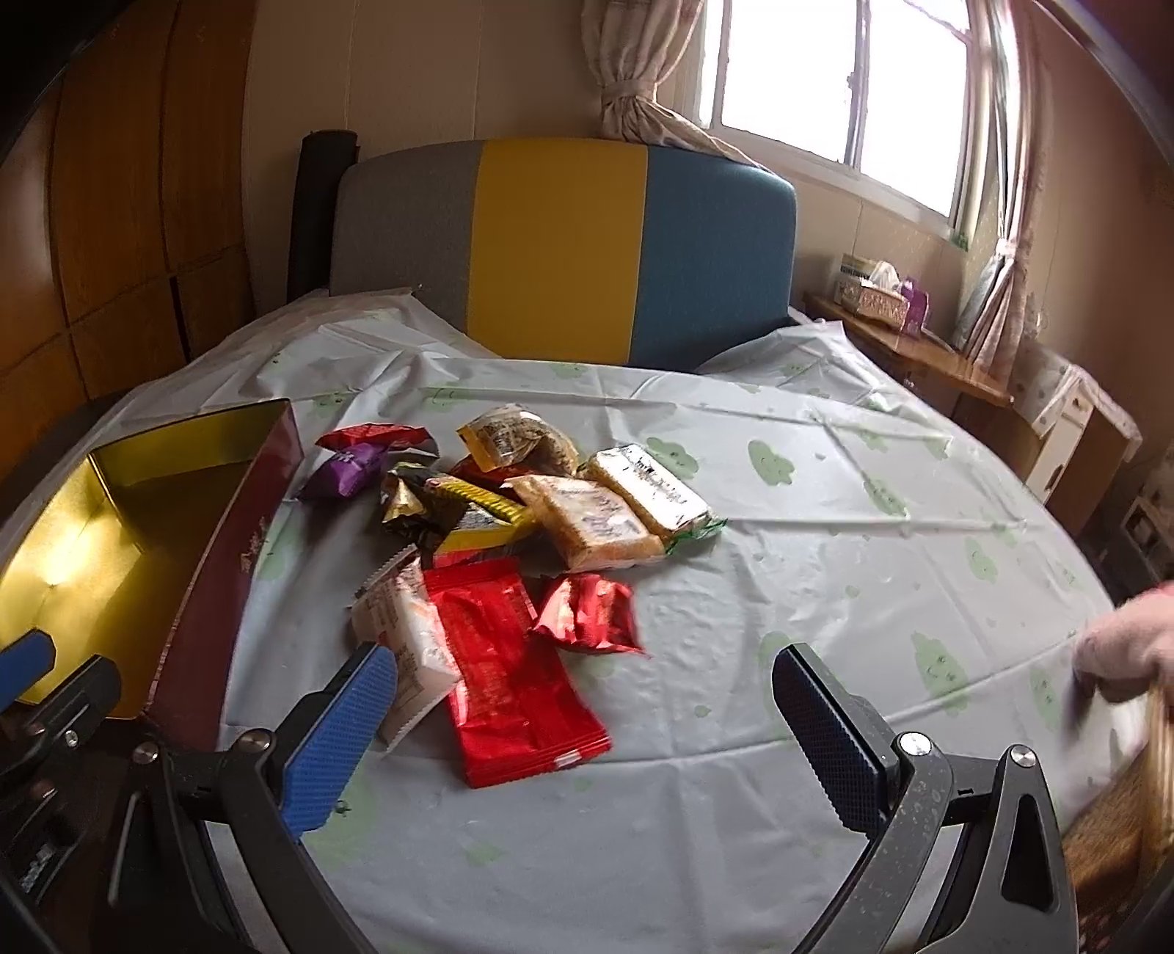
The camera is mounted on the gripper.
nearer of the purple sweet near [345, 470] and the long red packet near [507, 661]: long red packet
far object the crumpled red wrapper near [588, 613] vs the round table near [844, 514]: round table
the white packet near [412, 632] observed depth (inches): 7.0
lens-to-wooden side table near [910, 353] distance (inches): 30.9
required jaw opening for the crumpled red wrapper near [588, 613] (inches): 1.7
